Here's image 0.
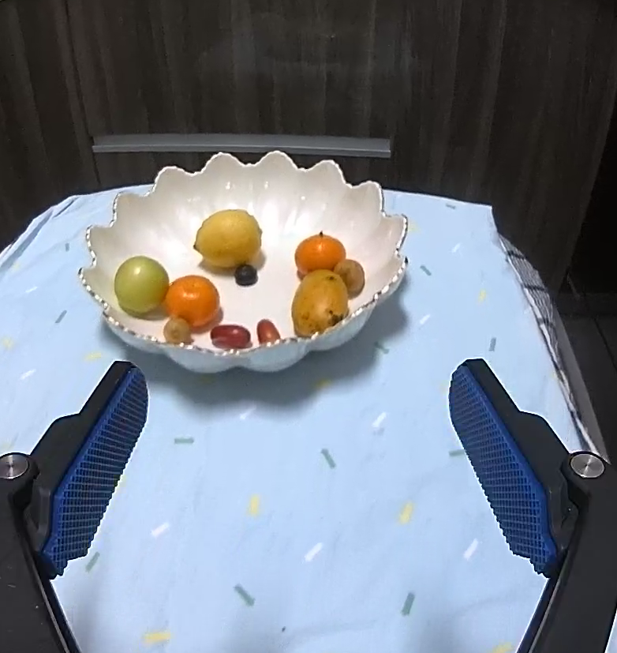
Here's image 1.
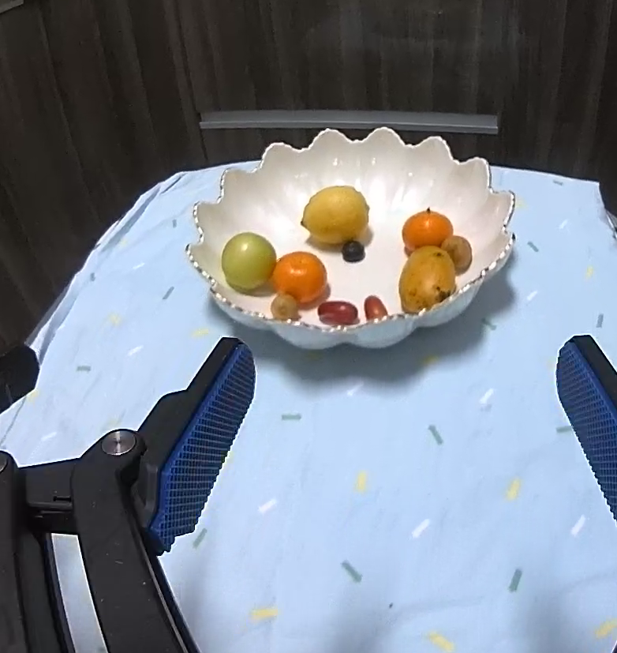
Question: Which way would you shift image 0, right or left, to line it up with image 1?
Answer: right

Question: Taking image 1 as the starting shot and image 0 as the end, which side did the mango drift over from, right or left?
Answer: right

